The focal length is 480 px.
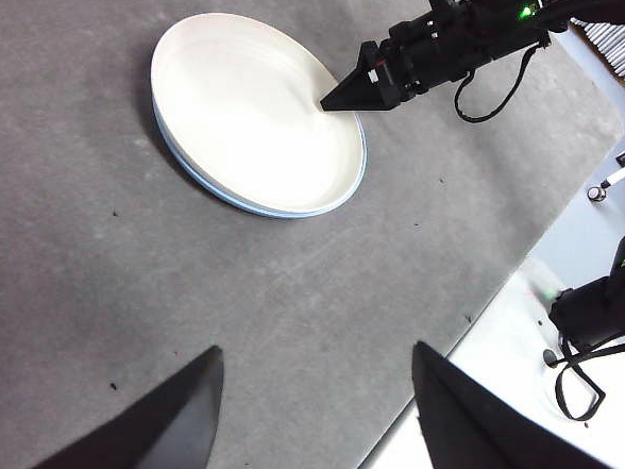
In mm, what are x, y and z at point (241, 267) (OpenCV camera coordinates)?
(-56, 26, 385)

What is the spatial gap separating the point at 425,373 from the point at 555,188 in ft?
2.06

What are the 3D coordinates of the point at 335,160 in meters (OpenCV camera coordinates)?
(0.023, -0.074, 0.482)

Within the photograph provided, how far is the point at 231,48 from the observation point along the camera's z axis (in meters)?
0.48

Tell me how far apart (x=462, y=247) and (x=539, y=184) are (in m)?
0.20

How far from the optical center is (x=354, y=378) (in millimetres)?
388

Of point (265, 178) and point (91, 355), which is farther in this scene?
point (265, 178)

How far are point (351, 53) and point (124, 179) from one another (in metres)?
0.33

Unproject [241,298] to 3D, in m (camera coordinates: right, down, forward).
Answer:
(-0.055, 0.049, 0.373)

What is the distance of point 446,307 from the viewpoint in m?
0.47

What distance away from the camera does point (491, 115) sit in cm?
64.2

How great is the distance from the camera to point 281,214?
0.41 m

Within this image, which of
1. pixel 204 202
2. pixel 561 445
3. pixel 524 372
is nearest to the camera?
pixel 561 445

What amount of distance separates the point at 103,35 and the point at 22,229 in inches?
7.68

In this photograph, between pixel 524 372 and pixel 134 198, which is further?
pixel 524 372

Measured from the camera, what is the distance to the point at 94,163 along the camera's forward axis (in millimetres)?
365

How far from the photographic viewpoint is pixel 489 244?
0.54 meters

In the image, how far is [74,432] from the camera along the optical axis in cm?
28.7

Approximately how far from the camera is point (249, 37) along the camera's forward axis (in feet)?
1.60

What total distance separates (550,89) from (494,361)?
20.02 inches

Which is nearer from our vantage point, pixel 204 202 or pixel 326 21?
pixel 204 202

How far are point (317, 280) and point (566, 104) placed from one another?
0.59 m

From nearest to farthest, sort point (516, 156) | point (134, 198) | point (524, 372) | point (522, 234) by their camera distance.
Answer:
point (134, 198) → point (524, 372) → point (522, 234) → point (516, 156)
